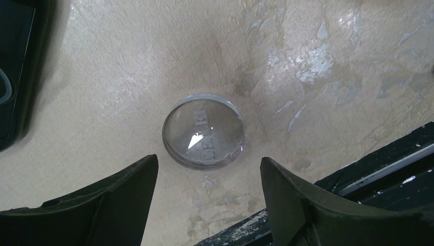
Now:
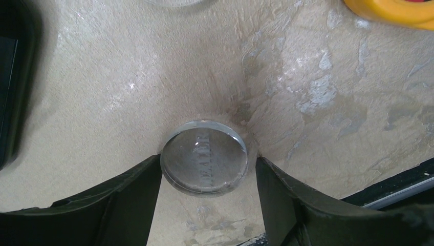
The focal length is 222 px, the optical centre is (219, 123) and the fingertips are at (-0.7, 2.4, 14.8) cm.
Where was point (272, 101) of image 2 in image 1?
[273, 71]
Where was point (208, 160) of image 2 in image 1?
[208, 132]
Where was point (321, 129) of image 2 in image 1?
[320, 98]
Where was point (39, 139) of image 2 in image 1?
[50, 114]
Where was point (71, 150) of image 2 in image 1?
[80, 125]
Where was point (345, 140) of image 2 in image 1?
[342, 109]
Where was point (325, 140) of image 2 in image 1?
[324, 109]
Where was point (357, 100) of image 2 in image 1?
[353, 68]
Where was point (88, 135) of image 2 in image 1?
[97, 108]
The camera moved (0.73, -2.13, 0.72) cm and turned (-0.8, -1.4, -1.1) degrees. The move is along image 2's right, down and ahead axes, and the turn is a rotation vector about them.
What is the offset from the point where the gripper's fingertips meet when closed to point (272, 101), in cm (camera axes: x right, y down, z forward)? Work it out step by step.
Match in image 1: (273, 71)
Lens distortion: small
Without the rotation = (273, 71) rotated by (0.8, 1.4, 1.1) degrees = (280, 68)
Shift in y = 68 - 101 = -33 px
Pixels from centre = 68 - 123 = -55 px
Depth = (focal length * move down - pixels from centre * move ahead) / shift = (222 * (-2.13) - (-55) * 0.72) / (-33) = (-472.86 - (-39.6)) / (-33) = -433.26 / (-33) = 13.1 cm
Right of the camera = (x - centre x) * depth / focal length = (272 - 219) * 13.1 / 222 = 3.1 cm
Down from the camera = (y - centre y) * depth / focal length = (101 - 123) * 13.1 / 222 = -1.3 cm
From the fingertips = (right, down, depth) - fingertips = (3.1, -1.3, 13.1) - (-0.7, 2.4, 14.8) = (3.8, -3.7, -1.7) cm
Would the fingertips close on that exact spot? no
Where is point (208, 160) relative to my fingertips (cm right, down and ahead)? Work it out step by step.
Match in image 1: (208, 132)
Lens distortion: small
Without the rotation = (208, 132) rotated by (0.8, 1.4, 1.1) degrees = (213, 129)
Shift in y = 129 - 160 = -31 px
Pixels from centre = 129 - 123 = 6 px
Depth = (focal length * move down - pixels from centre * move ahead) / shift = (222 * (-2.13) - 6 * 0.72) / (-31) = (-472.86 - 4.32) / (-31) = -477.18 / (-31) = 15.4 cm
Right of the camera = (x - centre x) * depth / focal length = (208 - 219) * 15.4 / 222 = -0.8 cm
Down from the camera = (y - centre y) * depth / focal length = (160 - 123) * 15.4 / 222 = 2.6 cm
From the fingertips = (right, down, depth) - fingertips = (-0.8, 2.6, 15.4) - (-0.7, 2.4, 14.8) = (-0.1, 0.2, 0.6) cm
Would the fingertips close on that exact spot? yes
